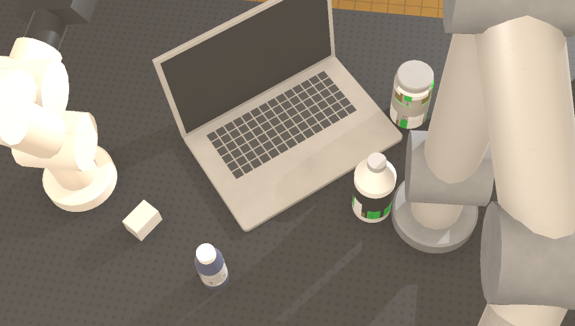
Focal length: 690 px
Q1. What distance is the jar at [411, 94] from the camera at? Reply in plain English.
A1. Close to 3.9 feet.

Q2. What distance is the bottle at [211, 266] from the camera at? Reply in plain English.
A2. Close to 3.6 feet.

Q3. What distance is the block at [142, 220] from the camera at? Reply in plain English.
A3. Close to 3.9 feet.

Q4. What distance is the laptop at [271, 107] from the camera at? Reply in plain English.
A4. Close to 4.3 feet.

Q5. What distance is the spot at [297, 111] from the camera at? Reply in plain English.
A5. Close to 4.3 feet.

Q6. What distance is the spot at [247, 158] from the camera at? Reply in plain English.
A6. Close to 4.1 feet.

